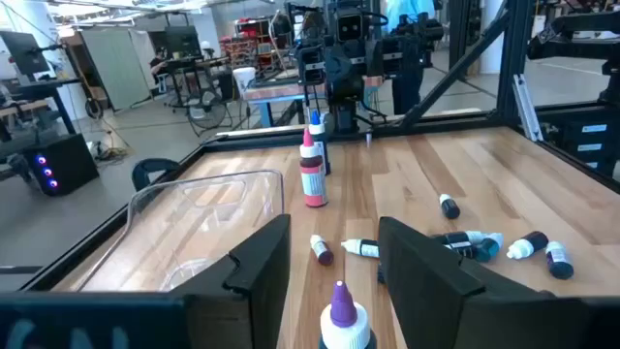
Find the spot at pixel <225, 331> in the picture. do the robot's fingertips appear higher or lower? Higher.
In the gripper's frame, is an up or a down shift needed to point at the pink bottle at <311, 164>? Down.
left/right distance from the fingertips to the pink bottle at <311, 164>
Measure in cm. 1.3cm left.
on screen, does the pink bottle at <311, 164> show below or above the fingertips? Above.
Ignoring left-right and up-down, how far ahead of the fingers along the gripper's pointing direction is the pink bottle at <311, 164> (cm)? 36.3cm.
